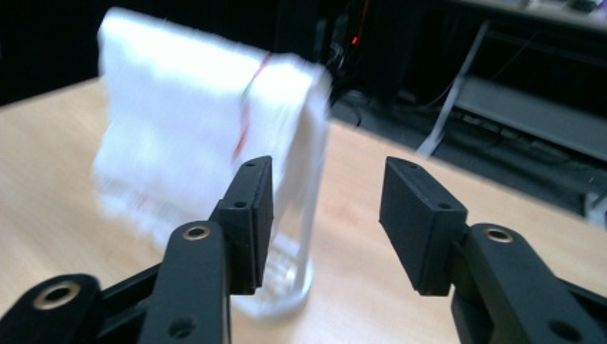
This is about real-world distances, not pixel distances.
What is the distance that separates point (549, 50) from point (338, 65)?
101.9cm

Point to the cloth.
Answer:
(192,129)

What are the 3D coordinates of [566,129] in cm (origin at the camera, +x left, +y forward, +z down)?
(-110.3, 129.4, -17.6)

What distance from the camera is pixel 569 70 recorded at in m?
1.475

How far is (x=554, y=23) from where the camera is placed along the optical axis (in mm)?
756

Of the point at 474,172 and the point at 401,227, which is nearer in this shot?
the point at 401,227

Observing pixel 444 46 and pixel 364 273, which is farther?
pixel 444 46

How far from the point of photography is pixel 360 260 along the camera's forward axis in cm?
30.6

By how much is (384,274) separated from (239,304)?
5.41 inches

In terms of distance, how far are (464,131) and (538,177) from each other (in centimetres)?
44.3

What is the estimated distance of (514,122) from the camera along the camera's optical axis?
139.1 centimetres

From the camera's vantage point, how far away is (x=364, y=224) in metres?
0.343

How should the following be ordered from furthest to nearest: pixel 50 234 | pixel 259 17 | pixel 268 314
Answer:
pixel 259 17, pixel 50 234, pixel 268 314

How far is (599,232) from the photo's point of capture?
0.365 metres

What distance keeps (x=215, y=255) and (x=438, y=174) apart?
1.353 ft

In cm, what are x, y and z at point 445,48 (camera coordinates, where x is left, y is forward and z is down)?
(-80.1, 173.4, -69.2)

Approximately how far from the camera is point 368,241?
12.81 inches

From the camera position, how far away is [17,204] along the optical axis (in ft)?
1.045
